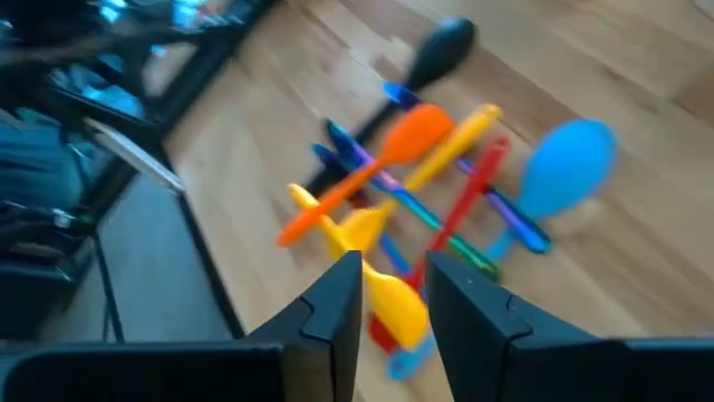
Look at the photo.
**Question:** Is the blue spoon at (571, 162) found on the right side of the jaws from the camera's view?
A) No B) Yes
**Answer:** B)

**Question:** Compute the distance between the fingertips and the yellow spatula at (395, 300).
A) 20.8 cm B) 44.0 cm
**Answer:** A)

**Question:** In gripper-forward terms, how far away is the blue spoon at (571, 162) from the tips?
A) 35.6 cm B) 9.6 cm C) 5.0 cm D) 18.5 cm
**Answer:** D)

